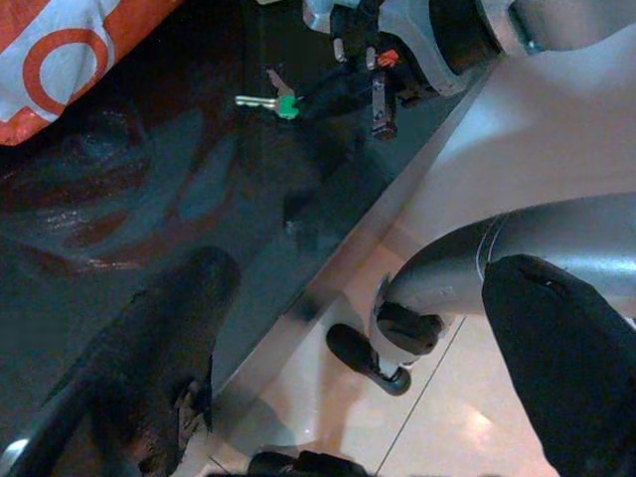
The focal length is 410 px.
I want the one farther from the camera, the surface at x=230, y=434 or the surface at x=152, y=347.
The surface at x=230, y=434.
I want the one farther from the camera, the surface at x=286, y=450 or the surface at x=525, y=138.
The surface at x=286, y=450.
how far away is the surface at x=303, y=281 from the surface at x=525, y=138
Roughly 415 millimeters.
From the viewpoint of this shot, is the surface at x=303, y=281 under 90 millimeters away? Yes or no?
no
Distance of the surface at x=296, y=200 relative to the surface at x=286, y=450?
622 millimeters
